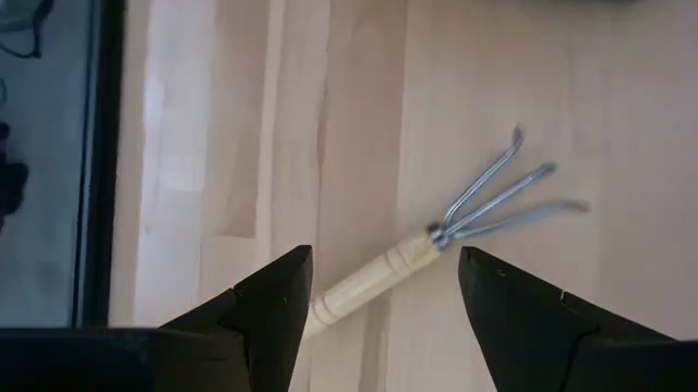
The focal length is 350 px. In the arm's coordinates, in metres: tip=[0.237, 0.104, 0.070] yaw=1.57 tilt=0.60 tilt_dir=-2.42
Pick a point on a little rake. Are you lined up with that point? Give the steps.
Little rake: pixel (408, 257)
Where the gripper would land if it went straight down: (433, 249)
Gap right in the picture ≈ -0.012 m
Gap up in the picture ≈ -0.004 m
Picture right, in the arm's axes = (cos(yaw), sin(yaw)) = (cos(1.57), sin(1.57)) = (0.001, 1.000)
Picture up, in the arm's axes = (-sin(yaw), cos(yaw)) = (-1.000, 0.001)
Move = gap right × picture right + gap up × picture up = -0.012 × (0.001, 1.000) + (-0.004) × (-1.000, 0.001) = (0.004, -0.012) m
Goal = tip + move = (0.237, 0.104) + (0.004, -0.012) = (0.241, 0.092) m
Distance to move = √(0.004² + (-0.012)²) = 0.013 m
Lined up (within 0.02 m)? 0.013 < 0.02, so yes
